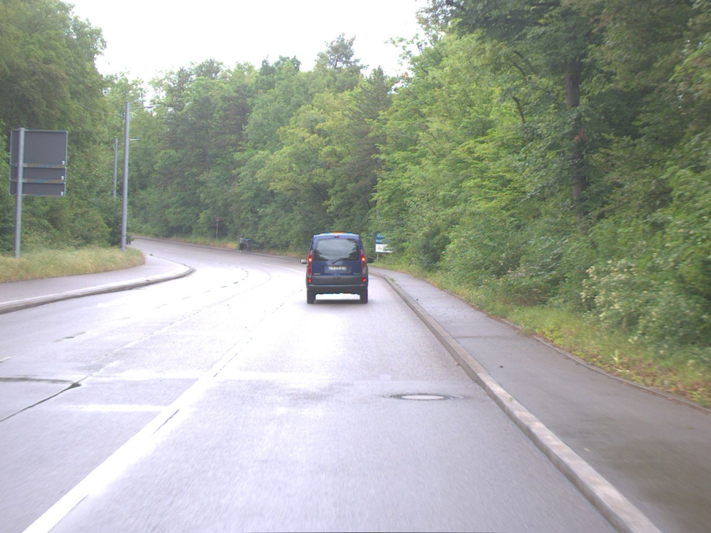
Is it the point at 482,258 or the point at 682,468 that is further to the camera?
the point at 482,258

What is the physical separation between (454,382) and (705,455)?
757cm

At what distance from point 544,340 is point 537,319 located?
129 inches

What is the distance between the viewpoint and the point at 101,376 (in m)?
18.3

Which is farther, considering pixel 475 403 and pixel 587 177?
pixel 587 177

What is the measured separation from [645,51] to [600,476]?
47.3ft

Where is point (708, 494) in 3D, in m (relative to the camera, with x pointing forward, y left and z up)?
(9.16, -2.12, -1.36)

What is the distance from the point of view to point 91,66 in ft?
257

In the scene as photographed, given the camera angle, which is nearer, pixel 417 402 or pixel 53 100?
pixel 417 402

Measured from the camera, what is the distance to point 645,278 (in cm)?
2121

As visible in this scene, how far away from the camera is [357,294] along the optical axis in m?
39.2

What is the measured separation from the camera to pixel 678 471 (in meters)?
10.1

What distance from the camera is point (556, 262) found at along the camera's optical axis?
32.9 meters

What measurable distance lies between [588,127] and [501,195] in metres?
18.2

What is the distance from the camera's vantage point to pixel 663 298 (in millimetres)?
17854

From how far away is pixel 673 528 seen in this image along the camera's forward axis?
26.3ft

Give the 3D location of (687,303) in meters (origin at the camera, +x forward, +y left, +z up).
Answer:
(17.80, -3.89, -0.43)

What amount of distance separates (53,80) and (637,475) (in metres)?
63.9

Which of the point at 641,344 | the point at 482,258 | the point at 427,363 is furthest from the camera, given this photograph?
the point at 482,258

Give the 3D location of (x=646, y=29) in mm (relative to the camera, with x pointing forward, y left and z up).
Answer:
(22394, -4292, 3461)

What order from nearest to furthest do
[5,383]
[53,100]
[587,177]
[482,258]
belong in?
[5,383] → [587,177] → [482,258] → [53,100]

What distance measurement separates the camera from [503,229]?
142 feet

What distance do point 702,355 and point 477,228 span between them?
35947 millimetres
